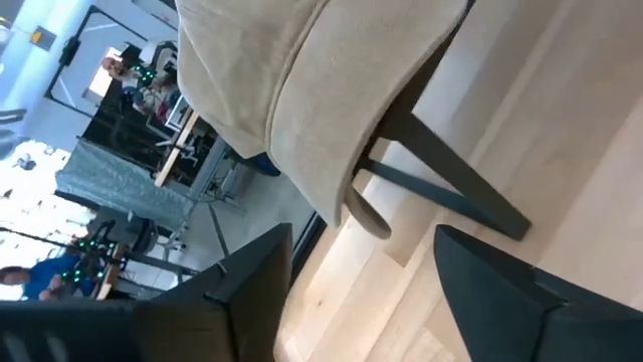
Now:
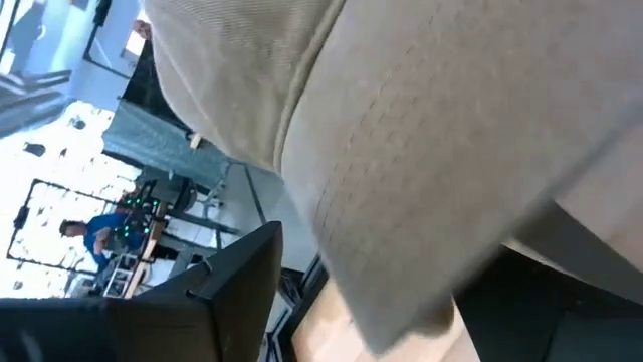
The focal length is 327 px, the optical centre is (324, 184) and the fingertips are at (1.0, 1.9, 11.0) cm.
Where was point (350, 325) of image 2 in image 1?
[319, 307]
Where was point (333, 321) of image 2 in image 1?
[303, 309]
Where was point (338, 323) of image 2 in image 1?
[307, 309]
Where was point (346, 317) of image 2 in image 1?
[315, 301]
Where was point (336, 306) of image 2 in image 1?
[307, 293]
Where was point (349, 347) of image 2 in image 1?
[315, 330]
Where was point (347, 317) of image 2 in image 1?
[316, 300]
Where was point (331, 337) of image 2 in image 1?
[301, 324]
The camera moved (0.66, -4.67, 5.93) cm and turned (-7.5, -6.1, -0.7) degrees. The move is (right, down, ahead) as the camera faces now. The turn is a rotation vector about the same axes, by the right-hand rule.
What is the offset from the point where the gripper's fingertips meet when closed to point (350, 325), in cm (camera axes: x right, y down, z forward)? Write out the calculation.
In image 1: (319, 307)
Lens distortion: small
Corrected for the turn = (319, 307) rotated by (7.5, 6.1, 0.7) degrees = (352, 261)
Shift in y = 261 - 325 = -64 px
Pixels from centre = 261 - 184 = 77 px
Depth = (focal length * move down - pixels from centre * move ahead) / shift = (327 * (-4.67) - 77 * 5.93) / (-64) = (-1527.09 - 456.61) / (-64) = -1983.7 / (-64) = 31.0 cm
Right of the camera = (x - centre x) * depth / focal length = (350 - 324) * 31.0 / 327 = 2.5 cm
Down from the camera = (y - centre y) * depth / focal length = (325 - 184) * 31.0 / 327 = 13.4 cm
From the fingertips = (right, down, depth) - fingertips = (2.5, 13.4, 31.0) - (1.0, 1.9, 11.0) = (1.5, 11.5, 20.0) cm
Is that point where the fingertips would close? no
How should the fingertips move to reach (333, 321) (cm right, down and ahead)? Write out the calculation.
In image 1: (303, 309)
Lens distortion: small
Corrected for the turn = (303, 309) rotated by (7.5, 6.1, 0.7) degrees = (337, 262)
Shift in y = 262 - 321 = -59 px
Pixels from centre = 262 - 184 = 78 px
Depth = (focal length * move down - pixels from centre * move ahead) / shift = (327 * (-4.67) - 78 * 5.93) / (-59) = (-1527.09 - 462.54) / (-59) = -1989.63 / (-59) = 33.7 cm
Right of the camera = (x - centre x) * depth / focal length = (333 - 324) * 33.7 / 327 = 0.9 cm
Down from the camera = (y - centre y) * depth / focal length = (321 - 184) * 33.7 / 327 = 14.1 cm
From the fingertips = (right, down, depth) - fingertips = (0.9, 14.1, 33.7) - (1.0, 1.9, 11.0) = (-0.1, 12.2, 22.7) cm
Is that point where the fingertips would close? no
